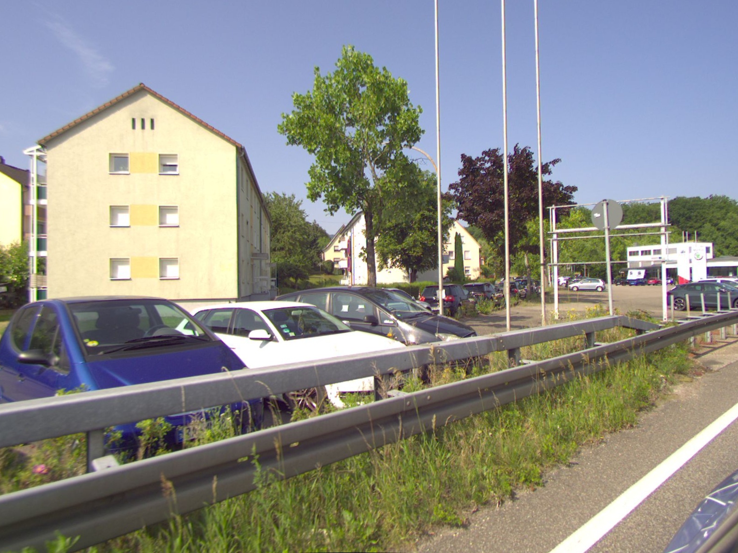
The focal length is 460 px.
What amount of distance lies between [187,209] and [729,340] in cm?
2211

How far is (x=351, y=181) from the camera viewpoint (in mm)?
11937

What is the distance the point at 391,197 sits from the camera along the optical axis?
15.0 metres

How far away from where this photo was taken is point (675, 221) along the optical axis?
16.3m

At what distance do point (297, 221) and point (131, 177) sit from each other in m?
39.0

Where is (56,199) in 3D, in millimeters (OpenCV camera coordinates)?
(-15595, -3705, 22257)

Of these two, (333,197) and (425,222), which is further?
(425,222)

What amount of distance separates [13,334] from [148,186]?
20015mm

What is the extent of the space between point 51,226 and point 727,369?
26301mm

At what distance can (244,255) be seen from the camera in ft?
88.2

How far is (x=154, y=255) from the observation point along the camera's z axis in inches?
904

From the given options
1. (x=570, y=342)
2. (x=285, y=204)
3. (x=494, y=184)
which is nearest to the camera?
(x=570, y=342)

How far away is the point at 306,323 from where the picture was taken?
7.59 metres

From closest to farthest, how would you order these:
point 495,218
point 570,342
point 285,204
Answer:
point 570,342, point 495,218, point 285,204

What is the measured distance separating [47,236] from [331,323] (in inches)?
868

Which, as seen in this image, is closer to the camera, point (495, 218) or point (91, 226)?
point (91, 226)

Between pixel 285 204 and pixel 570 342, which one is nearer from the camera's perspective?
pixel 570 342

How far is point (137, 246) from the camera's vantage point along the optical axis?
2284 centimetres

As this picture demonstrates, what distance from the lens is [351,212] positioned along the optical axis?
11241 millimetres

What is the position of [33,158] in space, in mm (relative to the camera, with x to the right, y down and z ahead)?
(-17512, -5945, 23261)

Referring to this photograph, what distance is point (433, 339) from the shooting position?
7.25 m

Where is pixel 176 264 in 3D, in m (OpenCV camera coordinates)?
(-9.95, -0.58, 23.39)

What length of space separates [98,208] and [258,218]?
56.2 feet
